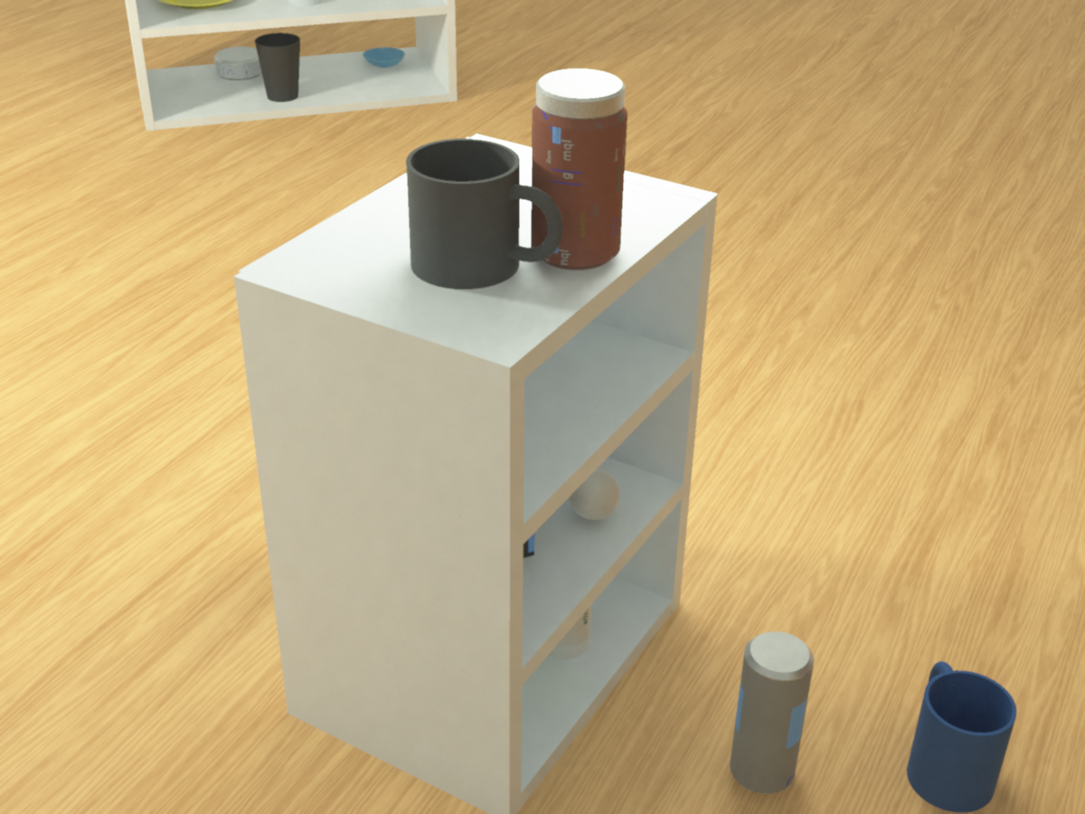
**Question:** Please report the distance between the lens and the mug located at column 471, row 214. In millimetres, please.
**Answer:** 895 millimeters

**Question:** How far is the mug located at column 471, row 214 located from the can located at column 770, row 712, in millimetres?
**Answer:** 449 millimeters

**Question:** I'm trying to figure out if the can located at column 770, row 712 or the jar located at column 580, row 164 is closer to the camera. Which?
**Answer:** the jar

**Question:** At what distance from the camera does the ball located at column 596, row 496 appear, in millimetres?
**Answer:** 1123 millimeters

